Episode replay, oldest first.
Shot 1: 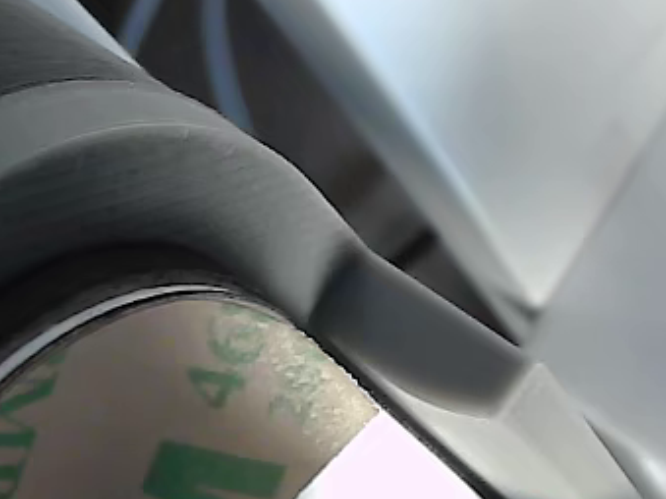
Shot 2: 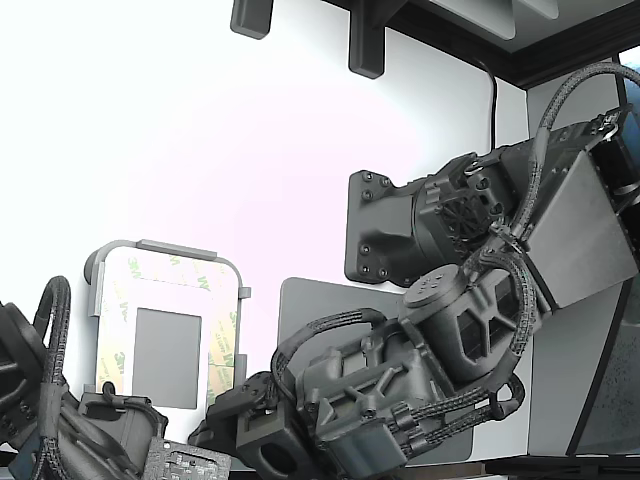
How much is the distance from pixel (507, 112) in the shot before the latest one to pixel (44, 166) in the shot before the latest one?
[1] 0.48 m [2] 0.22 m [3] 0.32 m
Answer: 2
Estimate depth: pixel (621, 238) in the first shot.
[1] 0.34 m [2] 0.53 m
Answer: 1
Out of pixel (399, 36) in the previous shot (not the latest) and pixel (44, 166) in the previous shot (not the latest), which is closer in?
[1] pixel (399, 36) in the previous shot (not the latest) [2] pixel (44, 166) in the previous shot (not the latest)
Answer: 2
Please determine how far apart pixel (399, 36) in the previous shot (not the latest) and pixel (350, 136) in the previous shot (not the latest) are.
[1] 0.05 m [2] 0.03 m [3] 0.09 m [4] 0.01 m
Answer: 1
